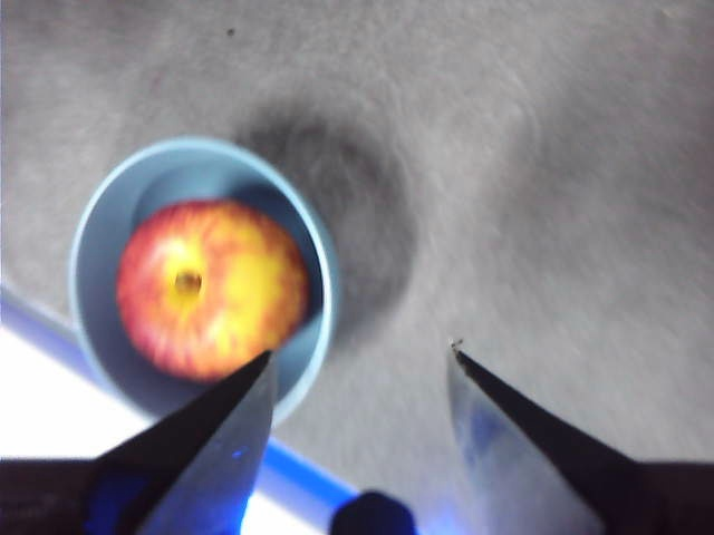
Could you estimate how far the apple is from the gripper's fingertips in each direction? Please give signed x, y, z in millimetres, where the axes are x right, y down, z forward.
-58, -21, 56

